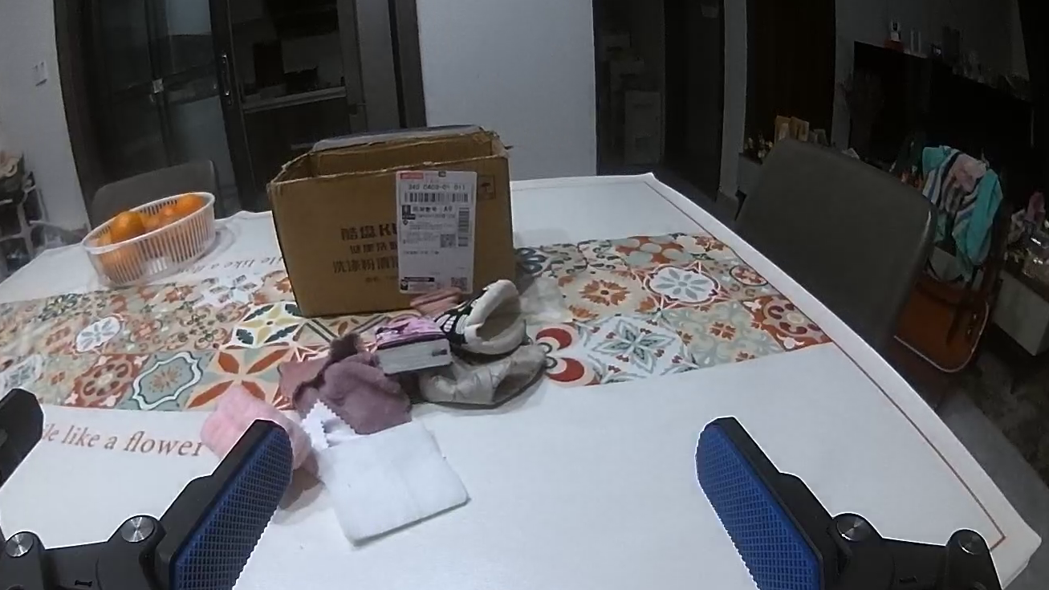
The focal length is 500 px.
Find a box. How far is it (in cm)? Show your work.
Location: (390, 239)
Edge pixels: (276, 234), (512, 208)
Size in the image = √((512 - 276)² + (234 - 208)²) = 237 px
Real size ≈ 23.3 cm
Depth = focal length × real size / size in the image = 500 × 23.3 / 237 = 49.2 cm
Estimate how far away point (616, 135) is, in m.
3.651
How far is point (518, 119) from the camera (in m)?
1.643
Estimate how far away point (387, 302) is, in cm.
49.9
